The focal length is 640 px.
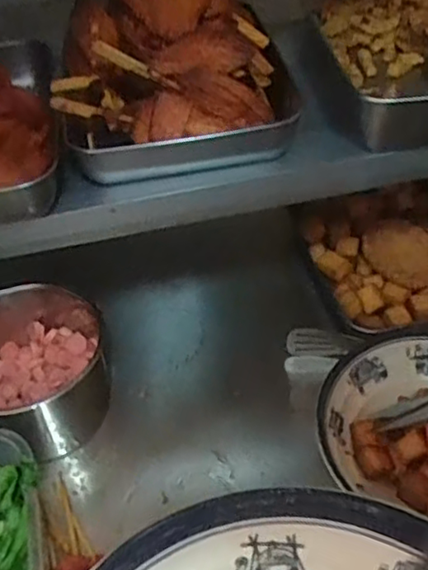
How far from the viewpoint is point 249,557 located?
26.2cm

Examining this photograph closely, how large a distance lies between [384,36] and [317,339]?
31.8 centimetres

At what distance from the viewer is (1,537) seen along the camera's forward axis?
491 millimetres

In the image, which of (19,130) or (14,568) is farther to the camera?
(19,130)

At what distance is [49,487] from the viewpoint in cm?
60.6

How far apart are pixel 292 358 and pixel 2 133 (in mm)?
372

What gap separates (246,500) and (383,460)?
13.81 inches

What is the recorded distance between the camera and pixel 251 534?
26.1 cm

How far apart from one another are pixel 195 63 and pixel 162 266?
1.020 feet

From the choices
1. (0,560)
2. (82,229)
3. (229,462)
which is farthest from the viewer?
(229,462)

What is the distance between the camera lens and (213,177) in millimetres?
529

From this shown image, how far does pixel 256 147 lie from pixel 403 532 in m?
0.337

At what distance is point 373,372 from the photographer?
62.2cm

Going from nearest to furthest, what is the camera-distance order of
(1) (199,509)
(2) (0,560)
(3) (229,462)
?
(1) (199,509)
(2) (0,560)
(3) (229,462)

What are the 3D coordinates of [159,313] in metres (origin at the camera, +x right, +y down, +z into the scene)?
(-0.066, 0.035, 0.778)

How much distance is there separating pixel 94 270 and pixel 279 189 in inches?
12.08

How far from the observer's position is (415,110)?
0.498 metres

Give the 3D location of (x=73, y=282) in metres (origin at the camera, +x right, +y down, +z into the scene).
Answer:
(-0.168, -0.003, 0.770)

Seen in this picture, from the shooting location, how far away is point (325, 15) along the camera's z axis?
677 mm

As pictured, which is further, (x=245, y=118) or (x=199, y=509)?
(x=245, y=118)

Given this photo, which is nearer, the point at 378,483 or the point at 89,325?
the point at 378,483

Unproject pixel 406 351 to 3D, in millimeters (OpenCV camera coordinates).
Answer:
(187, 65, 628)

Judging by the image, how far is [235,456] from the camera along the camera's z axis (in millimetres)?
626
